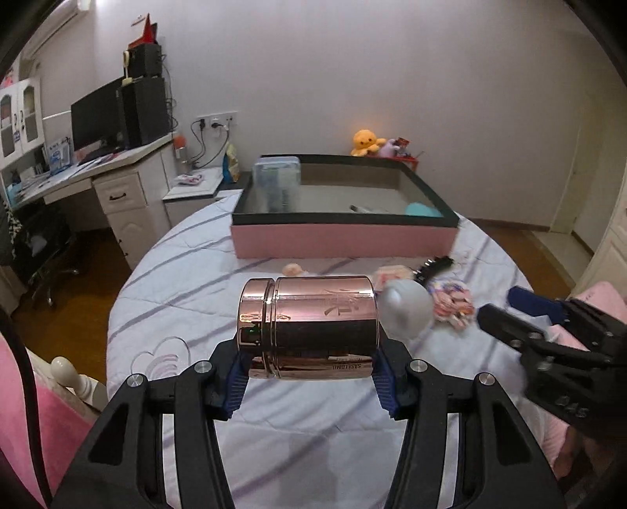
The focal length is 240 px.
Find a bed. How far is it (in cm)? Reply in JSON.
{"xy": [188, 282], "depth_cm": 23.6}
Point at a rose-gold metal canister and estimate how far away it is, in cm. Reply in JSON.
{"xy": [308, 327], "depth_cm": 8.7}
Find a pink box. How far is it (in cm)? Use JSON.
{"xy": [345, 237], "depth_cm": 26.1}
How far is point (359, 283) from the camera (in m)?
0.098
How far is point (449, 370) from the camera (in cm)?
16.2
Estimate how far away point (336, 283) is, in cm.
9.9
